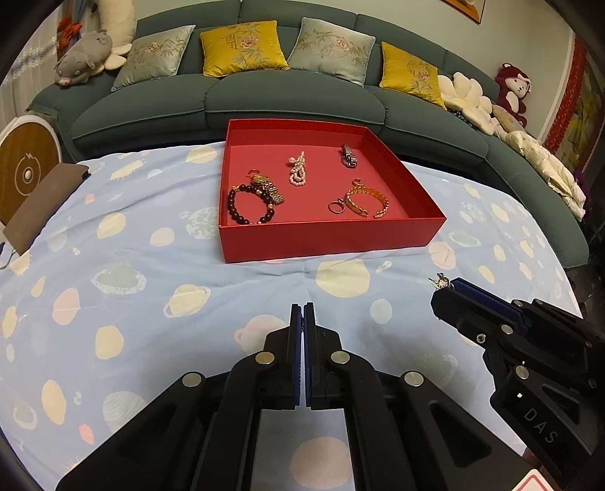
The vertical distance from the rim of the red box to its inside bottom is 47 mm.
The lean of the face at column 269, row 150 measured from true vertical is 86 deg.
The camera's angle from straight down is 40 deg.
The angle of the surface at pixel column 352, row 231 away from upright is 0 deg.
